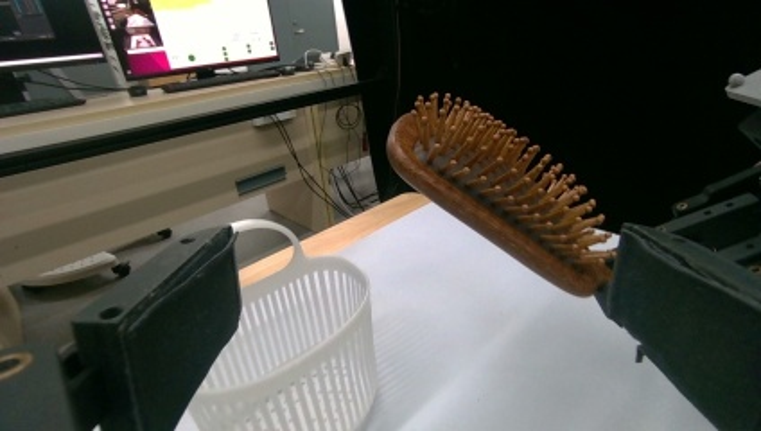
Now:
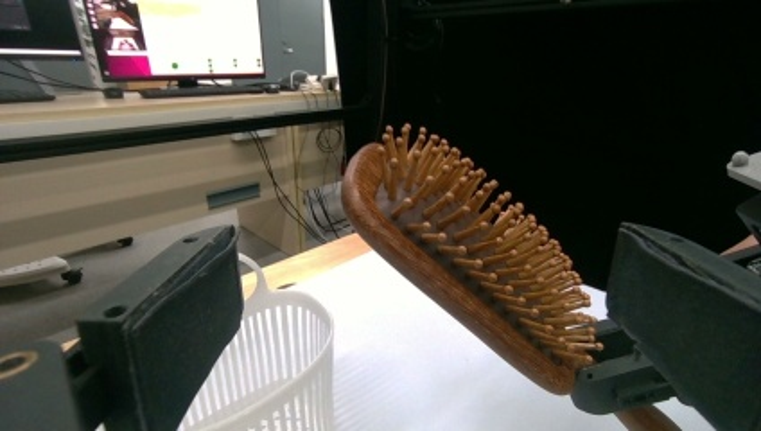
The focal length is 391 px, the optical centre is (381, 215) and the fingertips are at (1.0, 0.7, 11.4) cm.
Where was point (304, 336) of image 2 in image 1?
[341, 296]
